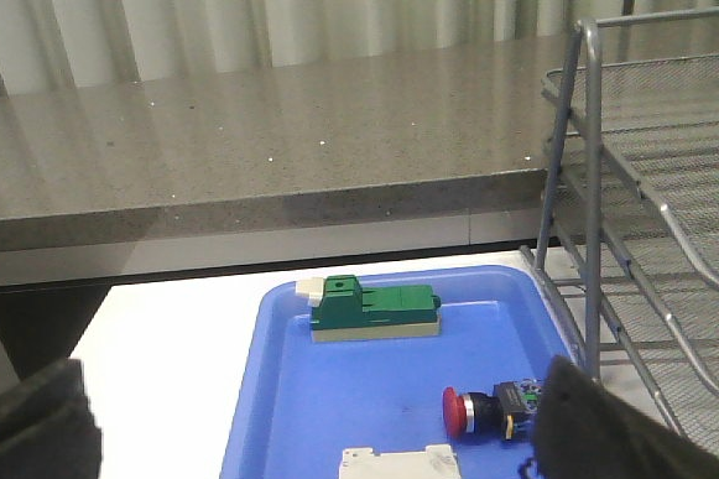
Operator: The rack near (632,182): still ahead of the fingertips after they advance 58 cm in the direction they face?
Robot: No.
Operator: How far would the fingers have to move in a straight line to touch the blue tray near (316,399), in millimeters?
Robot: 389 mm.
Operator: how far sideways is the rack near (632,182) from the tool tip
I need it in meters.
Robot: 0.188 m to the right.
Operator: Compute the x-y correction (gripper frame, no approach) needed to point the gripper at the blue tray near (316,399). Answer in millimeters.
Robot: 1 mm to the left, then 200 mm down.
